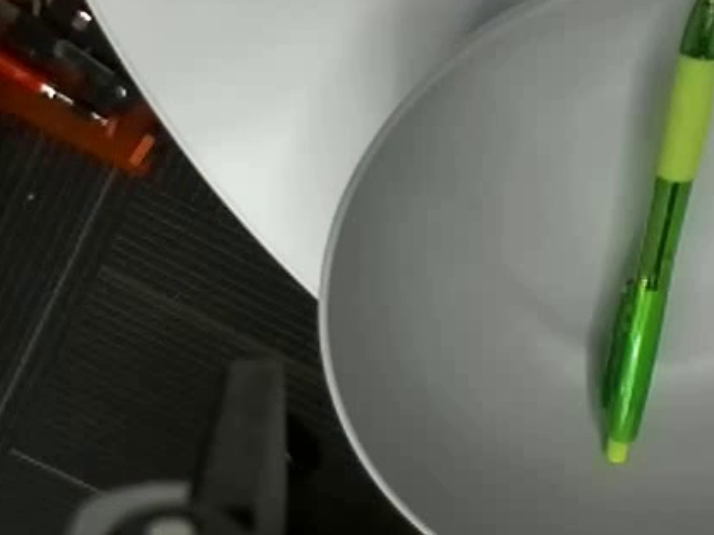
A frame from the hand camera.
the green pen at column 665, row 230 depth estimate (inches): 12.5
